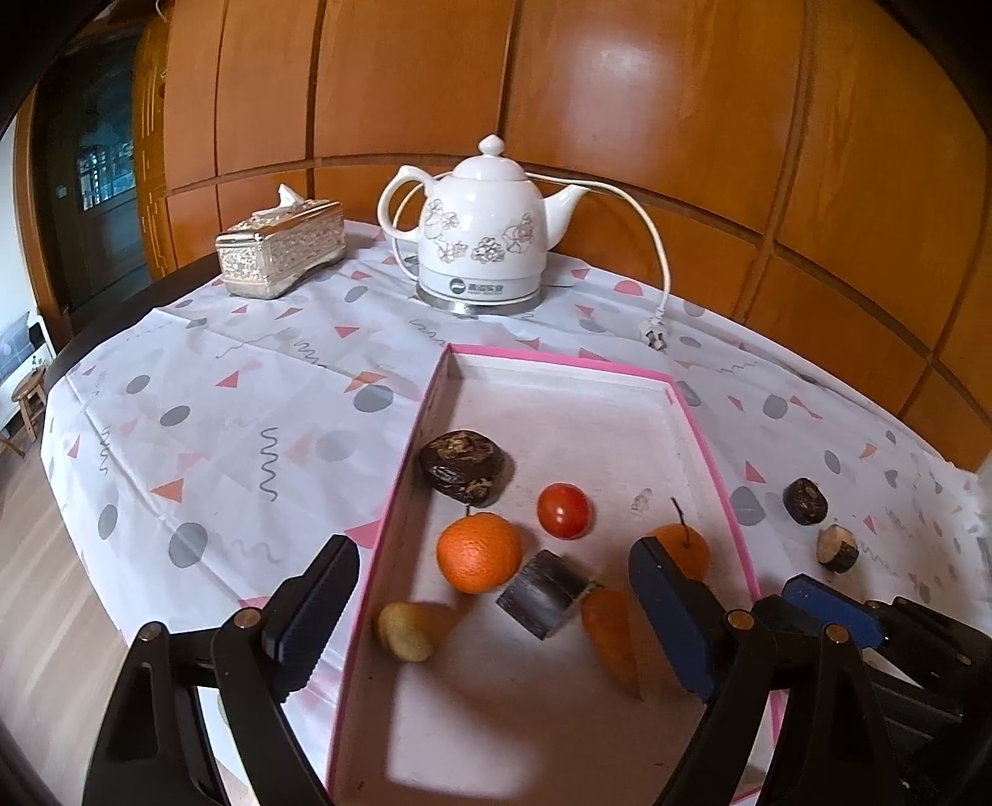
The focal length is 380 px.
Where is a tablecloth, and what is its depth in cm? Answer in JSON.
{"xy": [248, 403], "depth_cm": 26.4}
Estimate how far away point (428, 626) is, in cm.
14.1
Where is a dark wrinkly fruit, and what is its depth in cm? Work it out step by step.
Location: (462, 465)
Opposite edges: (425, 445), (497, 482)
Apparent span = sqrt((497 - 425)**2 + (482 - 445)**2) = 81 px
Real span ~ 4.5 cm
Distance = focal length * real span / apparent span = 380 * 4.5 / 81 = 21.1 cm
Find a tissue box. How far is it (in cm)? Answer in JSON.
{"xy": [279, 248], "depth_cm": 38.7}
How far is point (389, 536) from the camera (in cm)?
17.3
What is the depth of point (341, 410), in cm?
26.8
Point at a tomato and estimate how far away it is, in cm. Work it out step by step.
Location: (563, 510)
Opposite edges: (543, 490), (587, 534)
Apparent span = sqrt((587 - 543)**2 + (534 - 490)**2) = 62 px
Real span ~ 3.4 cm
Distance = focal length * real span / apparent span = 380 * 3.4 / 62 = 20.8 cm
